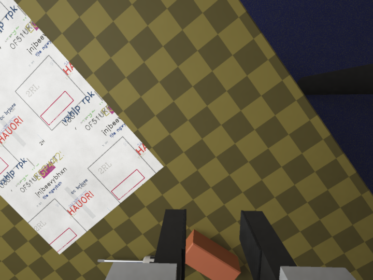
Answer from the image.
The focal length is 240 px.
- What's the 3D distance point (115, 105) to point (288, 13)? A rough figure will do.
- 45 inches
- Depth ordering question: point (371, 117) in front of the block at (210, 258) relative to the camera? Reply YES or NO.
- NO
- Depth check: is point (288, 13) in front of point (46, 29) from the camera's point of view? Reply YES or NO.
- NO
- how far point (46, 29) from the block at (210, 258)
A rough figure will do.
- 14 inches
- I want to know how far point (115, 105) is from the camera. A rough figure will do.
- 12 inches
